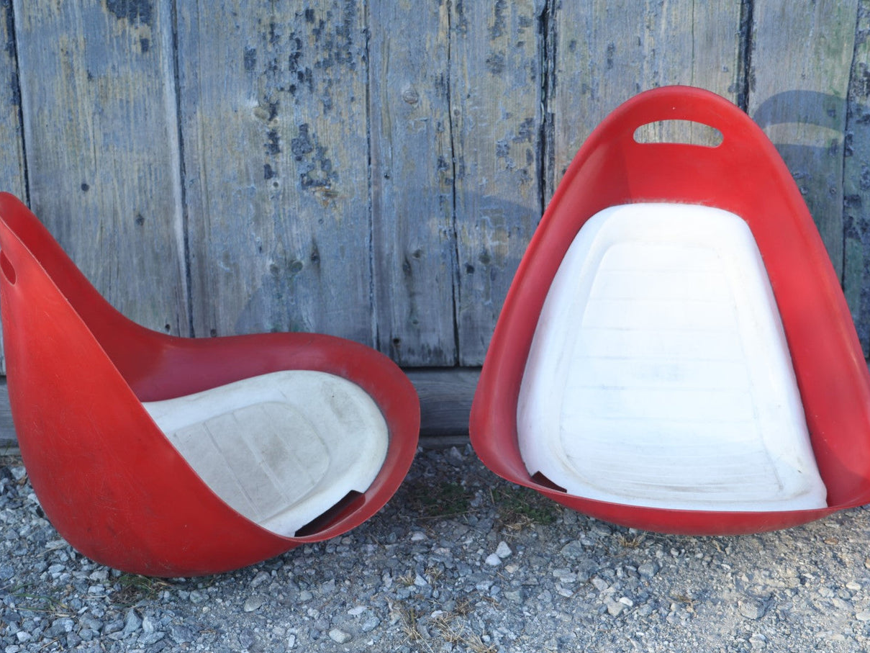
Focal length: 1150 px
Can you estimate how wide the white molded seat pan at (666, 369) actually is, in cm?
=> 40.4 cm.
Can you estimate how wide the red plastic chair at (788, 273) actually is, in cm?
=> 54.6 cm.
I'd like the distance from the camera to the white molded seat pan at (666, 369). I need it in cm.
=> 146.1 cm.
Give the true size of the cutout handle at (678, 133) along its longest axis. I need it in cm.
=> 11.5 cm.
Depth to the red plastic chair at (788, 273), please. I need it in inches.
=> 56.2 in.
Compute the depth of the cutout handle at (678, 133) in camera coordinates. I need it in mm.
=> 1521 mm.
